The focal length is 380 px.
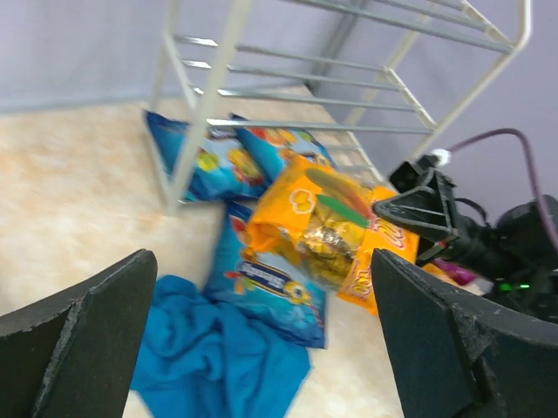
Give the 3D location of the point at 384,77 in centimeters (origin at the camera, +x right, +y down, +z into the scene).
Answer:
(22.5, -28.2, 81.6)

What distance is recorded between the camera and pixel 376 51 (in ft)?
2.889

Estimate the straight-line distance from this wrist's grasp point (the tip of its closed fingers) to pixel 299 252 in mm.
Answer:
193

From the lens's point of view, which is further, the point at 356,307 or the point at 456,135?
the point at 456,135

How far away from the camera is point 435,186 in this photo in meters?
0.430

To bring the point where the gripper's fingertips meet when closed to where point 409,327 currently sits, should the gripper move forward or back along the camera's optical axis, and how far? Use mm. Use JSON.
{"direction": "back", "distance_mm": 37}

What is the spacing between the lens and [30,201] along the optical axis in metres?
0.494

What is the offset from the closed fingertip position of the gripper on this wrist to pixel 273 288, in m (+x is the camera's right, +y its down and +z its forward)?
(-0.002, 0.090, 0.370)

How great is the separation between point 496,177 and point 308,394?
557 millimetres

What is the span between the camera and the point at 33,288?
43.3 centimetres

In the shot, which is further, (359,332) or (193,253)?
(359,332)

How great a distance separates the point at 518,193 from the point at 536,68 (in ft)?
0.739

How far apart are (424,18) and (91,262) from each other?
0.740m

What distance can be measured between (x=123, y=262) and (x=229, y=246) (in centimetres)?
41.6

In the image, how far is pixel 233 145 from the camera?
2.038 feet

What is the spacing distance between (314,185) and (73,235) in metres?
0.341

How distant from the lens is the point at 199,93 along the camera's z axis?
1.541ft

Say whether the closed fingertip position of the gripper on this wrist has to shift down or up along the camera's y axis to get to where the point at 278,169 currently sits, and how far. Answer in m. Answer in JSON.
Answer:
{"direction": "up", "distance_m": 0.083}

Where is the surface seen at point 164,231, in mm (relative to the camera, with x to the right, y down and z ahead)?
(-170, 33, 552)

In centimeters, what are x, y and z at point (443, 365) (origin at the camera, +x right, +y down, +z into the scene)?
(4.0, 3.8, 9.2)

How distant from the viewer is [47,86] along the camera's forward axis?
598 mm

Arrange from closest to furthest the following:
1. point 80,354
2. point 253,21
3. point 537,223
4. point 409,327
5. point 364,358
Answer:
point 80,354
point 409,327
point 537,223
point 364,358
point 253,21

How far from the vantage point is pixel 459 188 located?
0.811 metres

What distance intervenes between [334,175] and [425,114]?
0.395m

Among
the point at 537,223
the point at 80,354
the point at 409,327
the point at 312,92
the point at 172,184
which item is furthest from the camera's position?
the point at 312,92

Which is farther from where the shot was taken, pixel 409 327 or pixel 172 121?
pixel 172 121

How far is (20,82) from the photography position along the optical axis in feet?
1.859
